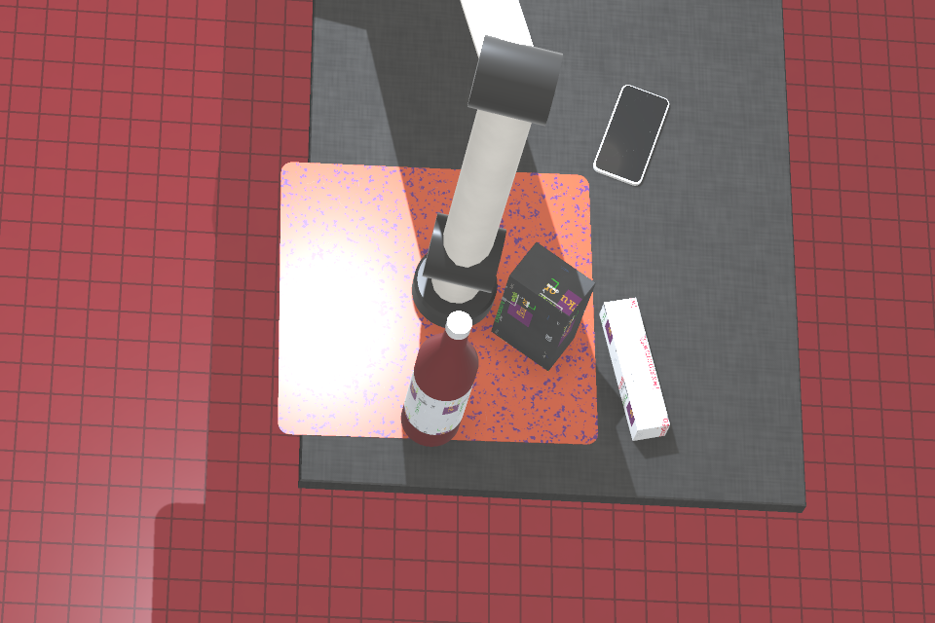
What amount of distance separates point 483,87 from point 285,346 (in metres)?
0.643

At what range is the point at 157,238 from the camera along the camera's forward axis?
4795mm

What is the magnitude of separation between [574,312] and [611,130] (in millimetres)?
384

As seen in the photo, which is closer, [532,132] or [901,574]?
[532,132]

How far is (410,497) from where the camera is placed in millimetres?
4663

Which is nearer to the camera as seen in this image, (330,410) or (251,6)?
(330,410)

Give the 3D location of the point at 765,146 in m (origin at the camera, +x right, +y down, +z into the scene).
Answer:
(0.403, -0.224, 3.956)

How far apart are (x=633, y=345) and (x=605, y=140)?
12.38 inches

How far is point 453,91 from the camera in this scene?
12.894 feet

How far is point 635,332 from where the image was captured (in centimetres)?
377.3

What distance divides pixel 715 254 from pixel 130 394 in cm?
119.8

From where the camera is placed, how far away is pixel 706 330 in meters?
3.830

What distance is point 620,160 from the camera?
3910mm

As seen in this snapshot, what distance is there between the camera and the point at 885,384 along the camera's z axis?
15.925 ft

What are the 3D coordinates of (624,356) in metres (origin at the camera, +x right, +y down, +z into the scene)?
(0.202, 0.058, 3.757)

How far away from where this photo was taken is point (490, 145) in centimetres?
335.2

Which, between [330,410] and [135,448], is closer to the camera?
[330,410]
